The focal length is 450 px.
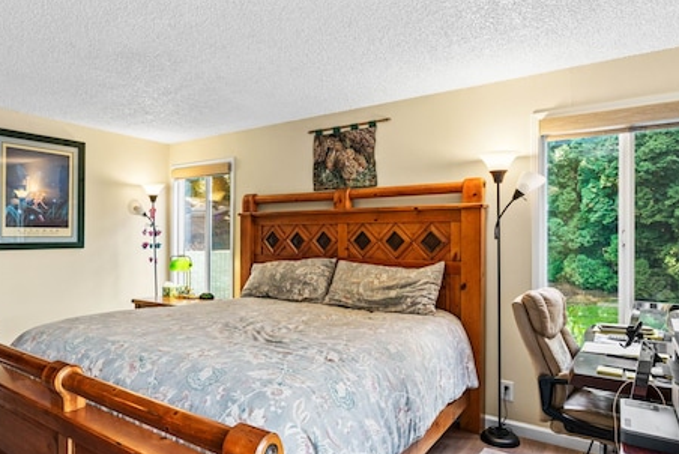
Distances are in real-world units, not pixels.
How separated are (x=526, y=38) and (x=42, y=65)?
297cm

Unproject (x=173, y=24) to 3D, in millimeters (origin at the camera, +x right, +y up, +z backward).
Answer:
(-881, 1063, -2316)

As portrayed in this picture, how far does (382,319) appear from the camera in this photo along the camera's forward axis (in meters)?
2.72

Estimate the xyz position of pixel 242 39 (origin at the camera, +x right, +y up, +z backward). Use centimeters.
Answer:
(-56, 106, -252)

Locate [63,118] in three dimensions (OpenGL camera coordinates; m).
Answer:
(-2.57, 1.01, -3.97)

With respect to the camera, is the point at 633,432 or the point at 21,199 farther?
the point at 21,199

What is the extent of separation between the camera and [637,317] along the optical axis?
249cm

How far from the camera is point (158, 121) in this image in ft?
13.7

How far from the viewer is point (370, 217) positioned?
3.73m

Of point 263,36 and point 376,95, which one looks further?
point 376,95

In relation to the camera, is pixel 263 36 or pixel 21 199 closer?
pixel 263 36

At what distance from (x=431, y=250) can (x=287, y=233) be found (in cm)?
139

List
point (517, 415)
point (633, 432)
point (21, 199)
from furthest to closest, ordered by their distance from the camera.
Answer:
1. point (21, 199)
2. point (517, 415)
3. point (633, 432)

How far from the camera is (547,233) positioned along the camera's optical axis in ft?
10.6

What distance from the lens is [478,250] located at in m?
3.24

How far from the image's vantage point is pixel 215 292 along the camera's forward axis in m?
4.81

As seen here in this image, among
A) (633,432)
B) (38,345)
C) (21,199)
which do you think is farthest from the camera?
(21,199)

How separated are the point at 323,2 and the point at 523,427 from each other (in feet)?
9.61

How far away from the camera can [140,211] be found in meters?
4.80

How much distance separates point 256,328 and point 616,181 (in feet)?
8.10

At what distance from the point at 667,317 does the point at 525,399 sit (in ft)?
3.51

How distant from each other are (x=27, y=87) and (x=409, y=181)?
2.99 meters

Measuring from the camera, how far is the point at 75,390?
1604mm
